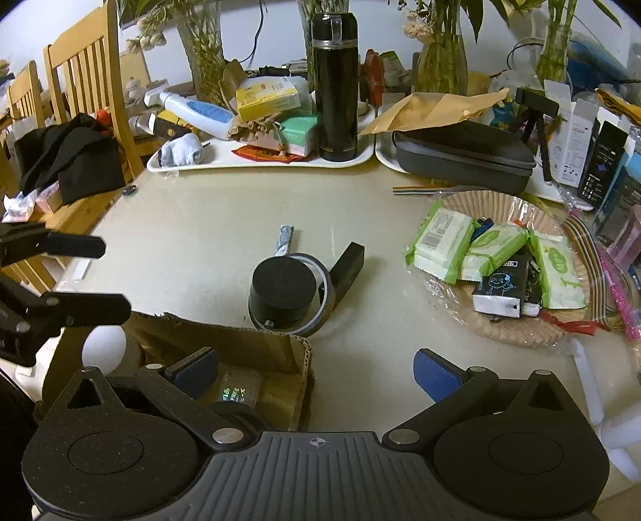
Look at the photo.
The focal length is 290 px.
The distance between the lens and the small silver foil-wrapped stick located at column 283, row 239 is 14 inches.
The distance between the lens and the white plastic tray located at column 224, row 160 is 19 inches.
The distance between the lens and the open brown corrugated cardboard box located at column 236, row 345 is 9 inches.
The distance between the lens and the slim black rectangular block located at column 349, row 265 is 11 inches.
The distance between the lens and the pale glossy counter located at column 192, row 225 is 16 inches.
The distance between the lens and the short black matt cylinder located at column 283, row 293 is 10 inches.
